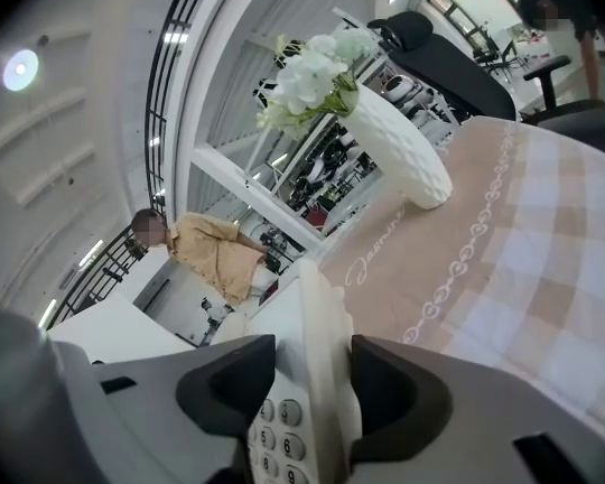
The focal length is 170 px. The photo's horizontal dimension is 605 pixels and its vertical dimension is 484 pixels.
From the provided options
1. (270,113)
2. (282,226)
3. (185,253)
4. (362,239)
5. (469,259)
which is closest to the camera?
(469,259)

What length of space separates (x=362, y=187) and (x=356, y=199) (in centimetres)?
24.9

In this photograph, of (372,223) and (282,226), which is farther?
(282,226)

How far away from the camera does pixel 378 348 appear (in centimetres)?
6.9

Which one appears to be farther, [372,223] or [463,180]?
[372,223]

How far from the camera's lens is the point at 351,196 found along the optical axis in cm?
217.3

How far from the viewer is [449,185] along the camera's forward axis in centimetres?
18.4

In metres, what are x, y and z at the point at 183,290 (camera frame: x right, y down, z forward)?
(-3.037, 1.184, 3.733)

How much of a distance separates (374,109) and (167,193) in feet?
11.222

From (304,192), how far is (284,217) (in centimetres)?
42.4

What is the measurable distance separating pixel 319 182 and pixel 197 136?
1615mm

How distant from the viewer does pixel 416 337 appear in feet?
0.403

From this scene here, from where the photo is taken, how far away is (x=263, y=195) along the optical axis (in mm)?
2087

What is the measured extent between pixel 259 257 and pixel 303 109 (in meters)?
1.047

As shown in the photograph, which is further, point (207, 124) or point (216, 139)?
point (216, 139)

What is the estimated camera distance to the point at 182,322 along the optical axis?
3395 mm

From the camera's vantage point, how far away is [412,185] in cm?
19.6

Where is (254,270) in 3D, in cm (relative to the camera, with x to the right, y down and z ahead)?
(-32.0, 18.9, 110.6)

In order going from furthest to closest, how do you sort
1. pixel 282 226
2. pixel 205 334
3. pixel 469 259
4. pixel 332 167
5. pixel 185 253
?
pixel 205 334, pixel 282 226, pixel 332 167, pixel 185 253, pixel 469 259

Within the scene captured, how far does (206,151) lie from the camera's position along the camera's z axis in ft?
6.300

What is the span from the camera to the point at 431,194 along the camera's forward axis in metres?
0.189

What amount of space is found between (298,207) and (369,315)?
1955 mm

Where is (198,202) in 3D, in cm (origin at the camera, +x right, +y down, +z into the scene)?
(-213.0, -83.5, 320.2)
